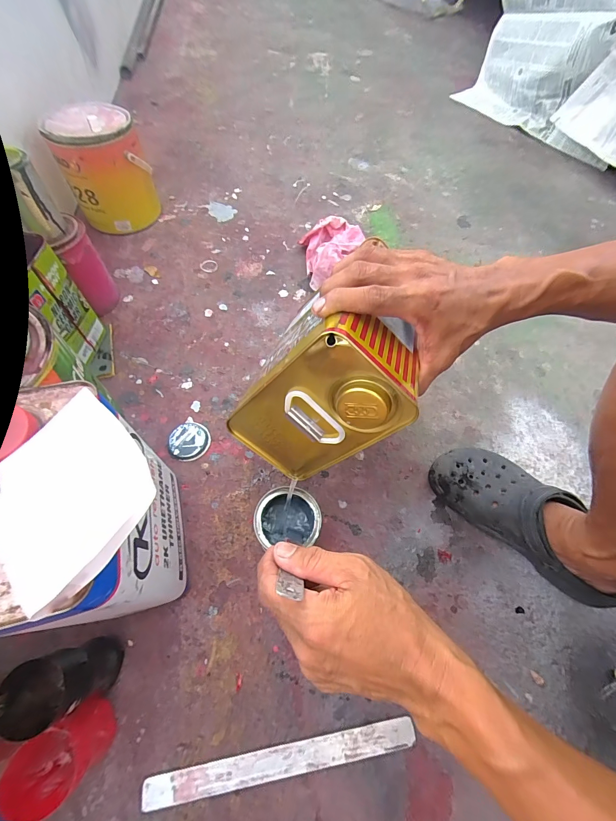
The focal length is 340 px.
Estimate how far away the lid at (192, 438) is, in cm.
51.1
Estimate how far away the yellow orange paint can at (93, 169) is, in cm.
69.8
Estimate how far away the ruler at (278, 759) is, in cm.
35.4
